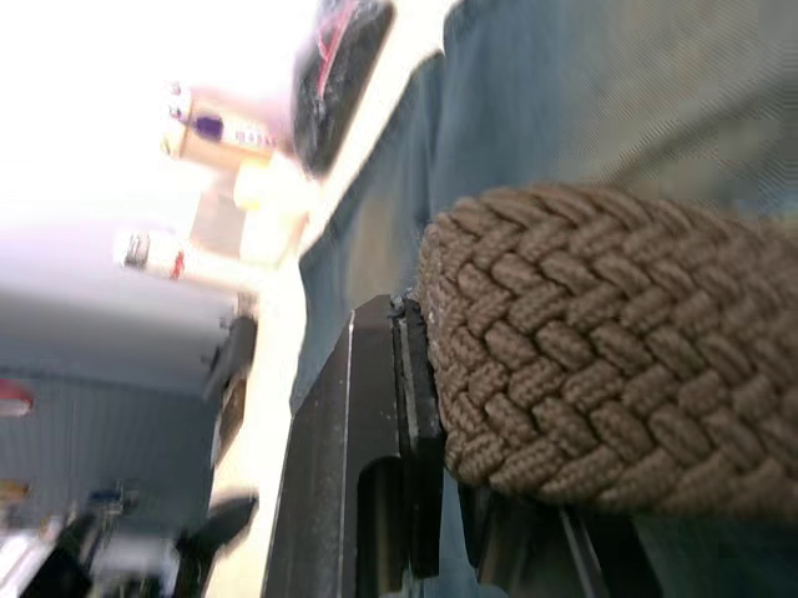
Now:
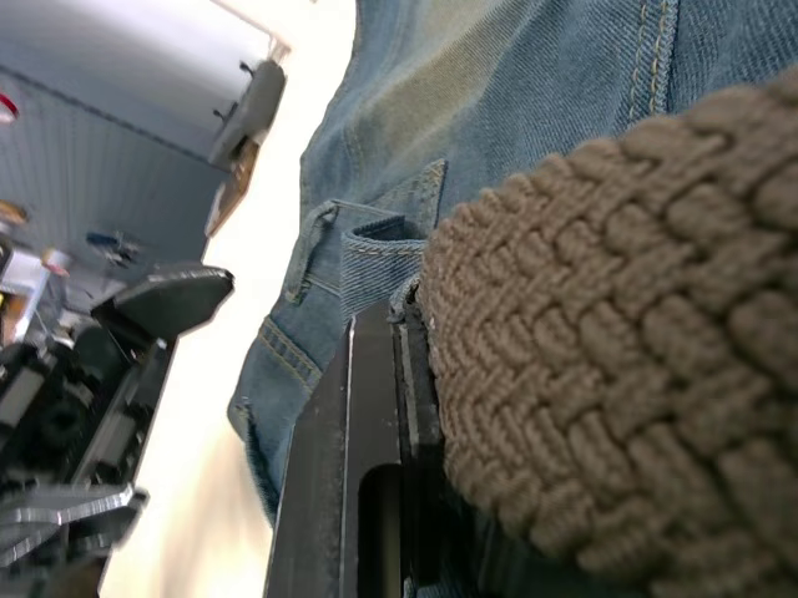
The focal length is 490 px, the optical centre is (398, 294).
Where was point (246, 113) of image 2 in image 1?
[231, 359]
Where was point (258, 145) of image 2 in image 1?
[245, 380]
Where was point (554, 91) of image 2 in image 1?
hidden
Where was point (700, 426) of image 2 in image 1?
on the gripper
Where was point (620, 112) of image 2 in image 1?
hidden
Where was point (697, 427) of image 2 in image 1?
on the gripper
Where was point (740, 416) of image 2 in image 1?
on the gripper
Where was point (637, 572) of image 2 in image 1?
on the gripper
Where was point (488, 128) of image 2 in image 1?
hidden
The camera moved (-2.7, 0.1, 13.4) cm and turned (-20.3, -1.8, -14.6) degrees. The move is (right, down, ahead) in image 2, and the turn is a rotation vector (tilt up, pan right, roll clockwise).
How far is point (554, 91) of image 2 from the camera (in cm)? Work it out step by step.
Match in image 1: hidden, so can't triangulate
Depth ~ 14.9 cm
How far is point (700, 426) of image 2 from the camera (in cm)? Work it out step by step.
Match in image 1: it moves with the camera, so can't triangulate
Depth ~ 4.5 cm
